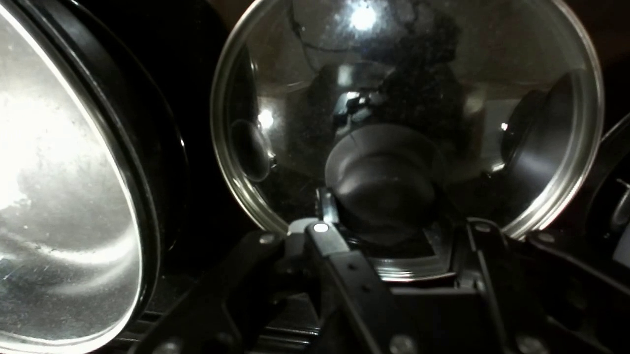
- Locate the dark knob and estimate the distance from the camera (meters). Answer in JSON.
- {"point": [386, 182], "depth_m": 0.15}
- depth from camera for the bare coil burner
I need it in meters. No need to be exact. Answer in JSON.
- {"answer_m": null}
